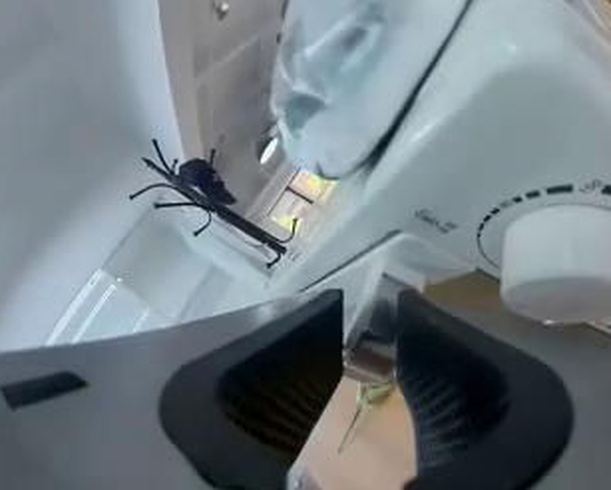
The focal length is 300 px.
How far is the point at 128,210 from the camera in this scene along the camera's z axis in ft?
9.20

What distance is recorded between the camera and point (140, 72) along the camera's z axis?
5.701 feet

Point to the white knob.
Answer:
(572, 247)

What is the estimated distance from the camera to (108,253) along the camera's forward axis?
2.67 metres

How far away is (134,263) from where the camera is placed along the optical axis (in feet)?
9.41

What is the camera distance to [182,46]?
1.45 metres

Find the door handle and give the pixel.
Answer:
[371,349]

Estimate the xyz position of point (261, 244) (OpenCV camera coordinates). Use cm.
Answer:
(-18.8, -0.2, 134.4)

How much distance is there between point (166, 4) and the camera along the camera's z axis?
1120 mm

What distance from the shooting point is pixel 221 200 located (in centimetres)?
121.4

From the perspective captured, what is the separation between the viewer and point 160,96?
6.005 ft
